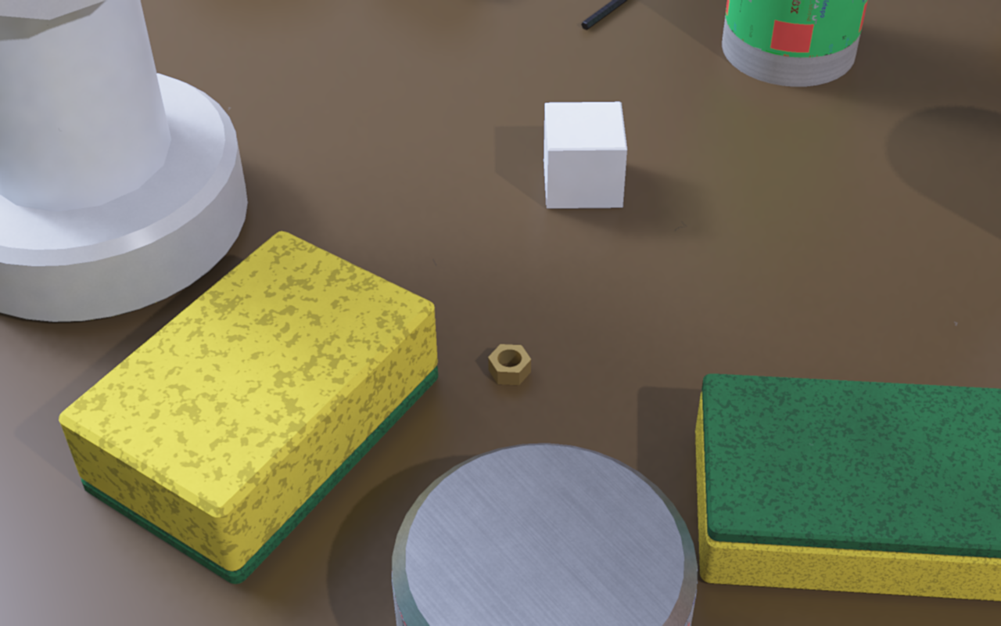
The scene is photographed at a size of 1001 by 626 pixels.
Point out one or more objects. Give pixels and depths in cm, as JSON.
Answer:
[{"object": "sponge", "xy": [253, 403], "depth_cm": 40.9}, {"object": "nut", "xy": [509, 357], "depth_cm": 46.8}]

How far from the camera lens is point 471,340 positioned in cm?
47.8

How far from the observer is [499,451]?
1.303ft

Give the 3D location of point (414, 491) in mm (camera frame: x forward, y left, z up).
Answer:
(431, 27, -57)

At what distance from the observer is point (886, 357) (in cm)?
47.1

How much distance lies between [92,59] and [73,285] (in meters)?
0.08

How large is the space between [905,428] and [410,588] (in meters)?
0.16

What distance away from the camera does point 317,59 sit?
1.979 ft

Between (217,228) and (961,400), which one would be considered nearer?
(961,400)

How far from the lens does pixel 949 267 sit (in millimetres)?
504

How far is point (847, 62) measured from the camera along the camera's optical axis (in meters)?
0.59

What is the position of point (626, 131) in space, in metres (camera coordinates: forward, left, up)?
(0.564, -0.053, 0.076)

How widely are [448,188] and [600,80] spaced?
0.322 feet

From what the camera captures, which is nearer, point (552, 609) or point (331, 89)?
point (552, 609)

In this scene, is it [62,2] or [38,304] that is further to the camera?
[38,304]

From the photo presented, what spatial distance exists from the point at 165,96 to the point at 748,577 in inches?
11.40

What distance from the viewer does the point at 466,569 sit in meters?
0.37

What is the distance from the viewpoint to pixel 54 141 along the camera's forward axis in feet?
1.49
